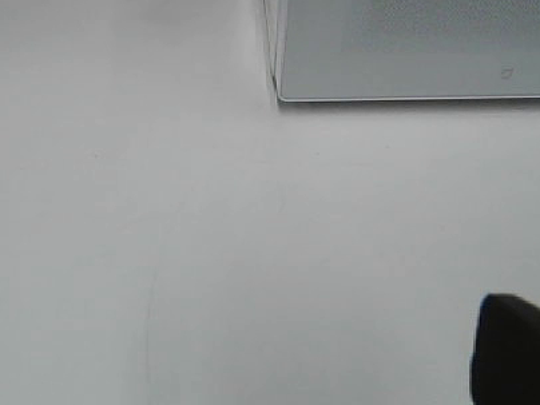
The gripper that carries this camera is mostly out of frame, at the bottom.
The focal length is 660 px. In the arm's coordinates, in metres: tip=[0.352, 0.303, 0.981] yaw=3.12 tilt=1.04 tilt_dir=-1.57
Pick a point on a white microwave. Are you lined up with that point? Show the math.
White microwave: at (464, 18)
Spot straight below the gripper: below the image
Gap right in the image: about 0.171 m
Gap up in the image: about 0.356 m
Image right, in the arm's axes = (cos(yaw), sin(yaw)) = (cos(3.12), sin(3.12)) = (-1.000, 0.022)
Image up, in the arm's axes = (-sin(yaw), cos(yaw)) = (-0.022, -1.000)
Move = gap right * image right + gap up * image up = 0.171 * (-1.000, 0.022) + 0.356 * (-0.022, -1.000) = (-0.179, -0.352) m
Target = tip + move = (0.352, 0.303) + (-0.179, -0.352) = (0.173, -0.049) m
Length of the move = sqrt((-0.179)^2 + (-0.352)^2) = 0.395 m
Lined up (within 0.02 m)? 0.395 >= 0.02, so no
